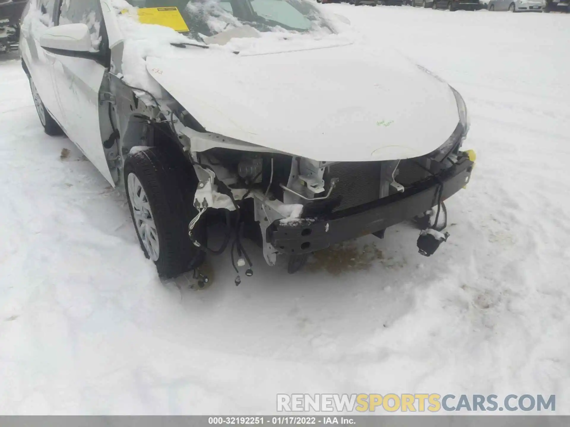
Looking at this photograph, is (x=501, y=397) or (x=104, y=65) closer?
(x=501, y=397)

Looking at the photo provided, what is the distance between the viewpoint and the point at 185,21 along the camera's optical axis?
109 inches

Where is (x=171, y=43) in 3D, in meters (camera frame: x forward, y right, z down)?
(2.51, -0.66, -1.00)

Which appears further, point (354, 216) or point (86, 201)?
point (86, 201)

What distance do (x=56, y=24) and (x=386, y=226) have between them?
3.41 m

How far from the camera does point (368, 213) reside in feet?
6.97

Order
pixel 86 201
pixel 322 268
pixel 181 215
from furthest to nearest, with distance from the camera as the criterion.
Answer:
1. pixel 86 201
2. pixel 322 268
3. pixel 181 215

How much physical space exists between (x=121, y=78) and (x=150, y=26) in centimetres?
44

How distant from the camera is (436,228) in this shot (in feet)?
8.74

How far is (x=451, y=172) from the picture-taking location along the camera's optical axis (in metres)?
2.42

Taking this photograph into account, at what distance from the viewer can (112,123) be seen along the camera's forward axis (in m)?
2.85

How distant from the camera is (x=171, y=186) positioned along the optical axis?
235cm

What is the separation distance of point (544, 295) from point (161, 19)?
113 inches

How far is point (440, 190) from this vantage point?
233cm

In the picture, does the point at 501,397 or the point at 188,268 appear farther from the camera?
the point at 188,268

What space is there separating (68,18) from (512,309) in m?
3.82

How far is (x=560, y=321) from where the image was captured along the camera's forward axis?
91.9 inches

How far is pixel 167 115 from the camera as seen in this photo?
216cm

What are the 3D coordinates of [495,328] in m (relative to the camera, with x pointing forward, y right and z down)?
(2.32, 1.14, 0.62)

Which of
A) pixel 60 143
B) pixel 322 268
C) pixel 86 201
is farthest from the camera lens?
pixel 60 143

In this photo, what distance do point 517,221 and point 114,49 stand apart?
9.83 feet

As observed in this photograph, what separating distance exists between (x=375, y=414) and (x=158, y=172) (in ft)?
5.38

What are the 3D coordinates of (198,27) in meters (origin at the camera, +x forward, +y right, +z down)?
(2.77, -0.56, -1.20)
